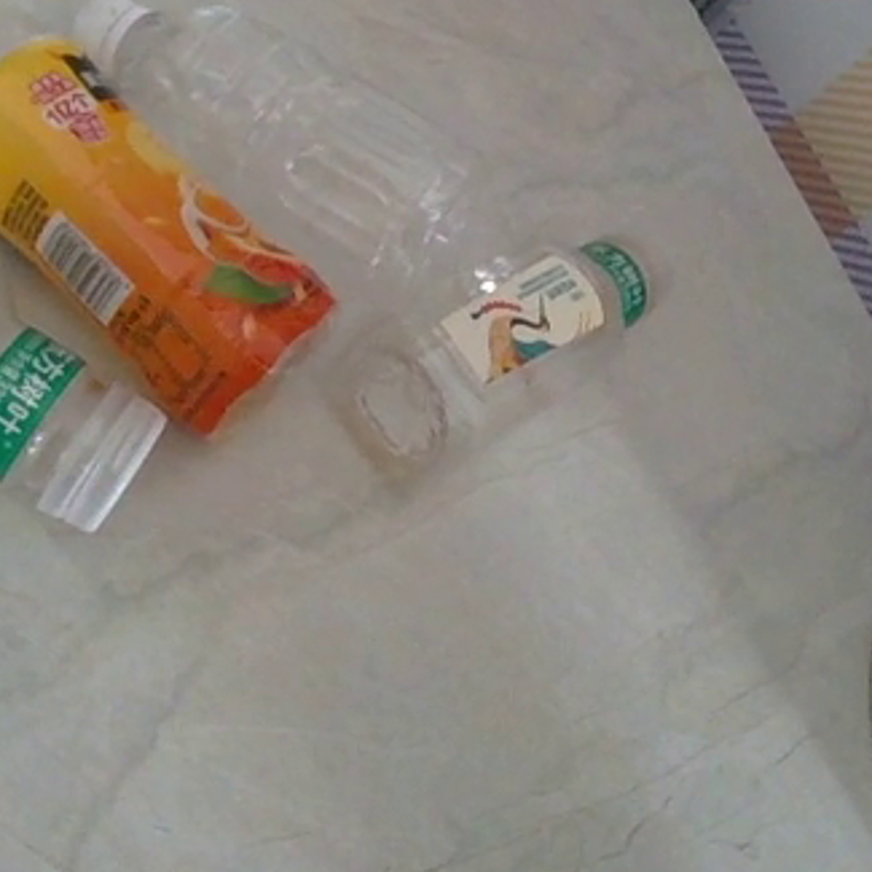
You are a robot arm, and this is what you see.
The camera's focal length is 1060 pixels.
Input: Going by the photo, to move the small green-capped bottle at (516, 331) to where the orange-labelled bottle at (122, 242) is, would you go right or left?
Output: Left.
Input: To line up with the green label, should the gripper head left or head right?
Output: Left.
Input: If someone slid the orange-labelled bottle at (122, 242) over to the green label, would it travel up or down in the frame?
Output: Down.
